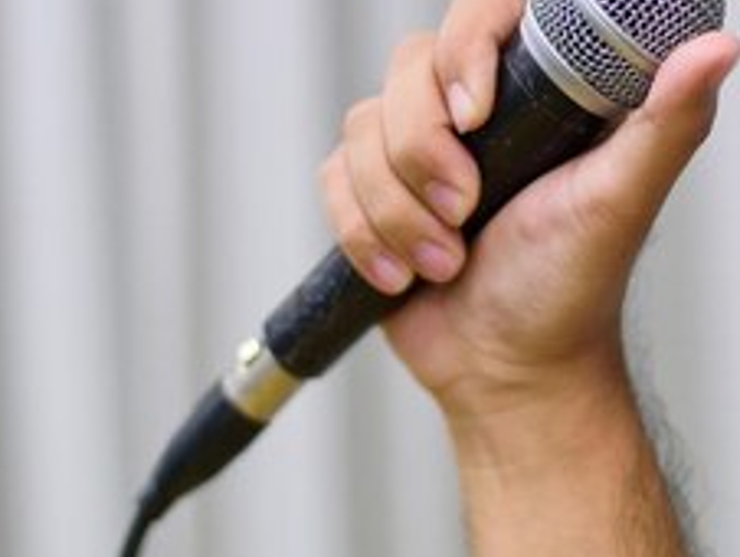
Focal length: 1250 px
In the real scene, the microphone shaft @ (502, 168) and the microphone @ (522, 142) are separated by 0.01 m, point to point.
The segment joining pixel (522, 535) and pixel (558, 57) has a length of 0.15 m.
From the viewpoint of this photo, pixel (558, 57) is 0.32 m away.
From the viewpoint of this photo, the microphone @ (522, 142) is 0.33 m away.
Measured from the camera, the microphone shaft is 0.34 m away.
